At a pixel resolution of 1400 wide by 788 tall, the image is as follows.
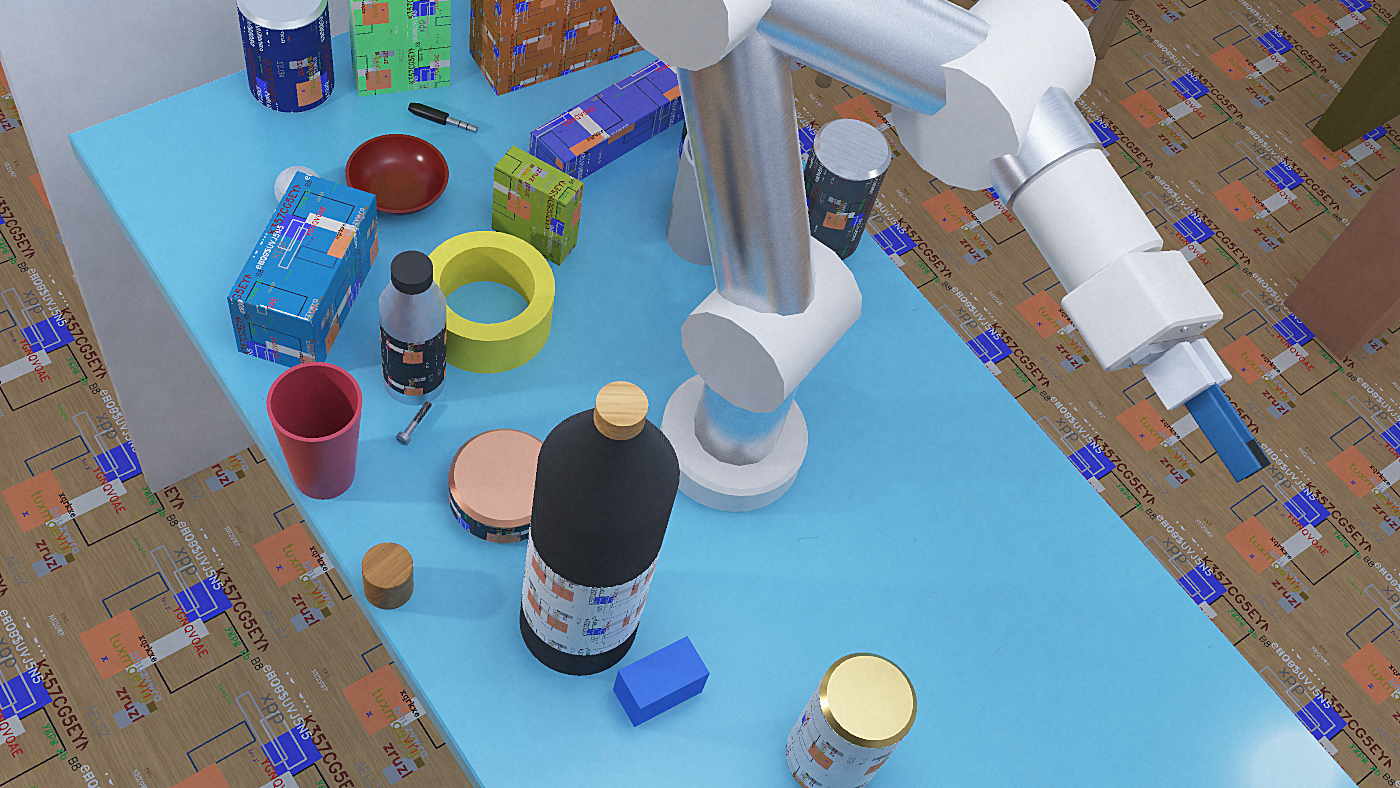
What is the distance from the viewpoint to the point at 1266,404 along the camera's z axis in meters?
2.372

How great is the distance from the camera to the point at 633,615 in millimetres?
1034

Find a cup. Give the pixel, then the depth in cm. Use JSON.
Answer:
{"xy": [317, 414], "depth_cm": 111.9}

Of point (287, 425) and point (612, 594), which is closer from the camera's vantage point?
point (612, 594)

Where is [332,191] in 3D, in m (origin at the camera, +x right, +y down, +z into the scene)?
(-0.292, -0.161, 1.192)

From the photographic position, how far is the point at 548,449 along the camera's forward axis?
90.8 cm

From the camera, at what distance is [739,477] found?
1158mm

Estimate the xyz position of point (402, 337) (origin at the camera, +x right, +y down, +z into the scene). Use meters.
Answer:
(-0.220, -0.042, 1.108)

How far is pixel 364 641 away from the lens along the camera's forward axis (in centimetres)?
194.9

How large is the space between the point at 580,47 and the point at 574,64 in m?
0.021

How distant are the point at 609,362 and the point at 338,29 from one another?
554mm

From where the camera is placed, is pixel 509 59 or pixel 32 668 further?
pixel 32 668

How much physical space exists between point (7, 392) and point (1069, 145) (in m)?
1.667

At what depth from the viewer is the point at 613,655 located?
107.8 cm

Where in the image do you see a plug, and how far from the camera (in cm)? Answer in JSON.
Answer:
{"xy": [439, 117], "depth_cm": 133.5}

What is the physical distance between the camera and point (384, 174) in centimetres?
130.0

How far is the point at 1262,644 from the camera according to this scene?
7.032ft

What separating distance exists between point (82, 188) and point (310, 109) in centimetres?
32.9
